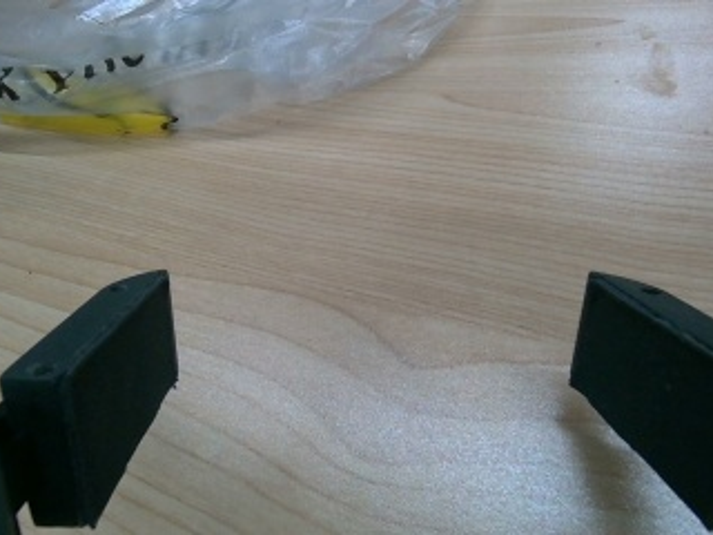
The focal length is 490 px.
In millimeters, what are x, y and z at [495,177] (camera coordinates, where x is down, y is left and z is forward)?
(-31, -47, 167)

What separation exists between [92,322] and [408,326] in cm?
8.6

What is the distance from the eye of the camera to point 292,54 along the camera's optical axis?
0.664 ft

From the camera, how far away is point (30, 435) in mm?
62

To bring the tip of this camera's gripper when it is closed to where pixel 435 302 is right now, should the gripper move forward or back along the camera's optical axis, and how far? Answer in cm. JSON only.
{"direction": "forward", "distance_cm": 3.0}

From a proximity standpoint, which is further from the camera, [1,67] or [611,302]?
[1,67]

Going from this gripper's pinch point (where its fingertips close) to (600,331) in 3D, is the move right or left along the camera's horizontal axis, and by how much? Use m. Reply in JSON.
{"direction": "right", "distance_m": 0.040}

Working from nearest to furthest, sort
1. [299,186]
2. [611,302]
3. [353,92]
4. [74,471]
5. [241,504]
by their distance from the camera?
[74,471]
[611,302]
[241,504]
[299,186]
[353,92]

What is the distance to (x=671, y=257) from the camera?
0.449 ft

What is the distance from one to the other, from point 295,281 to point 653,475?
0.105 m

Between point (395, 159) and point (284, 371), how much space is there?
0.296ft

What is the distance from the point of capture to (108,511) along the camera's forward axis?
0.120 metres

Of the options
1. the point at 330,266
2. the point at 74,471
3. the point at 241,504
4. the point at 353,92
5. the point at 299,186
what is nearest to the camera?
the point at 74,471

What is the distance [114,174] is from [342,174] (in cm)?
10.6

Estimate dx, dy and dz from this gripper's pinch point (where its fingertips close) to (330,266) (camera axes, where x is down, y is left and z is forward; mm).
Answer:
(-7, 11, 45)

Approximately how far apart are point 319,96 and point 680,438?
0.599ft

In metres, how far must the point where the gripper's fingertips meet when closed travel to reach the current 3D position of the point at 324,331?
0.035

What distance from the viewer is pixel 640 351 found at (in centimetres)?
7.9

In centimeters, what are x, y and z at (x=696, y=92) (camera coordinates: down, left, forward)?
(-6.0, -11.6, 17.2)

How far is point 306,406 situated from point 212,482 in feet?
0.099

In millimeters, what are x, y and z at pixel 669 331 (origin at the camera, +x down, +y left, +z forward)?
(9, -45, 73)

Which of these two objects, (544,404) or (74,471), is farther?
(544,404)

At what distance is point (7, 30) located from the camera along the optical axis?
0.224 meters

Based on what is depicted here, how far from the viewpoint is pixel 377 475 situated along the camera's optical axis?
0.380 ft

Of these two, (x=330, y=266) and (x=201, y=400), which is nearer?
(x=201, y=400)

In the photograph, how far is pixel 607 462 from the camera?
0.360 feet

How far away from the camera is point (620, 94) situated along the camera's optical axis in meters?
0.179
